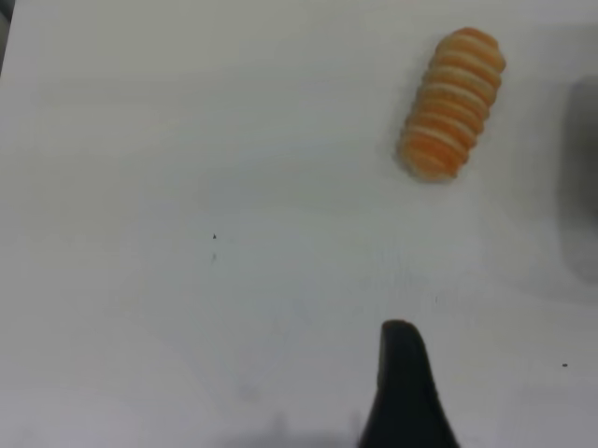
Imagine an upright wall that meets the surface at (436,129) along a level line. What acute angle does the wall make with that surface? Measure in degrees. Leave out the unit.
82
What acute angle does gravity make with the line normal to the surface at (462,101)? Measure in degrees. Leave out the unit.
14
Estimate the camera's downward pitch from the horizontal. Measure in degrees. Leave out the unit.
70
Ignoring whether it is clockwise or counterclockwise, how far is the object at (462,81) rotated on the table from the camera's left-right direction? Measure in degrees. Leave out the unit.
66
